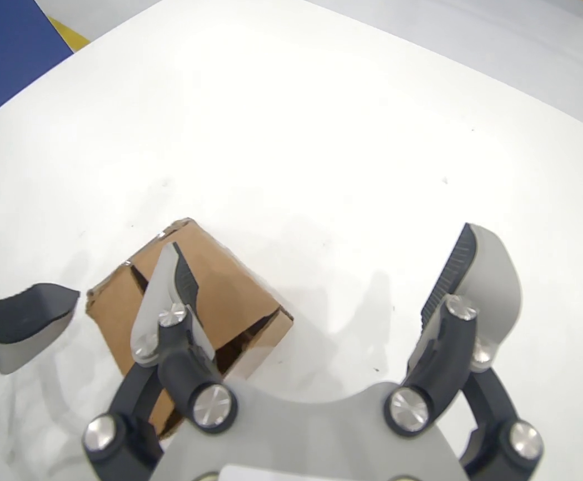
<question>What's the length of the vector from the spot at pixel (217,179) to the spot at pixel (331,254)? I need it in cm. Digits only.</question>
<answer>13.8</answer>
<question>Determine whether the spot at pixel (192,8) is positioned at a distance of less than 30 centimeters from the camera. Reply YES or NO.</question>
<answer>NO</answer>
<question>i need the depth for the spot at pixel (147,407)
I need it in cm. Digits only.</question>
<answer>8.1</answer>
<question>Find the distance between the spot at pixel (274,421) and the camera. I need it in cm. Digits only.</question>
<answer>5.9</answer>
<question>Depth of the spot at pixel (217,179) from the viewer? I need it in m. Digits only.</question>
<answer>0.272</answer>
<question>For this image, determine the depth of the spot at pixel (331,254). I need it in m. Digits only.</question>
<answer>0.235</answer>
